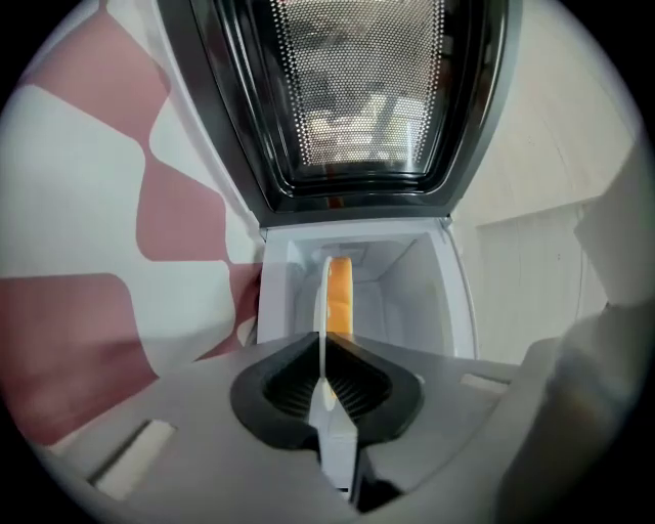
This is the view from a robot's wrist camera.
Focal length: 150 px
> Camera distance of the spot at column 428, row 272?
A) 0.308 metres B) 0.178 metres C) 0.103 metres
B)
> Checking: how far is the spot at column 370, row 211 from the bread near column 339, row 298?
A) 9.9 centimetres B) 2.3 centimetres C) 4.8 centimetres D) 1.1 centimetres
A)
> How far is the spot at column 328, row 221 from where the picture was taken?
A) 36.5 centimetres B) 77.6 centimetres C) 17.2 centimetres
C)
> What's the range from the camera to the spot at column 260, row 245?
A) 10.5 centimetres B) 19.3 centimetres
B)
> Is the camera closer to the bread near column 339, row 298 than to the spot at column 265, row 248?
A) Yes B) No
A)
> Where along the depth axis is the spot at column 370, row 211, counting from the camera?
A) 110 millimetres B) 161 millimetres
B)
